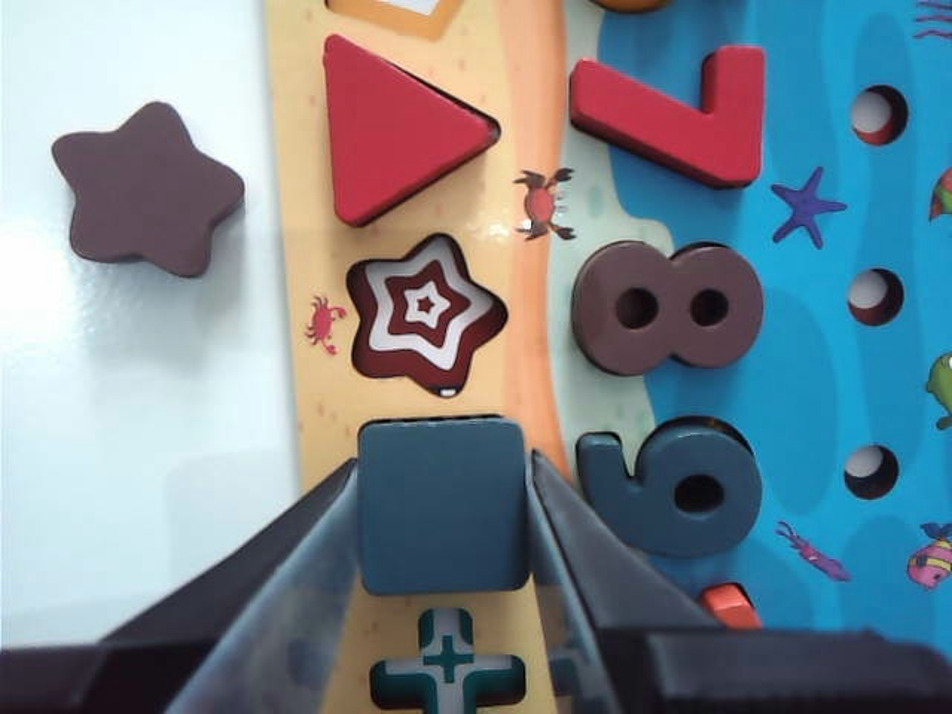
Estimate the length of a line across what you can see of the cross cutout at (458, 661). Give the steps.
Real span ≈ 3.2 cm
Opposite edges: (380, 661), (522, 661)
Apparent span = 522 - 380 = 142 px
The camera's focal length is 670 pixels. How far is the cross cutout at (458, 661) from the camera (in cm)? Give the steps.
Depth = focal length * real span / apparent span = 670 * 3.2 / 142 = 15.1 cm
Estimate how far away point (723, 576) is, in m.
0.145
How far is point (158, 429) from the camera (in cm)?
13.6
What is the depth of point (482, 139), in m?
0.127
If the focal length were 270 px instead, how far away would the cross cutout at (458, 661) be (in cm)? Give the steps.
Depth = focal length * real span / apparent span = 270 * 3.2 / 142 = 6.1 cm
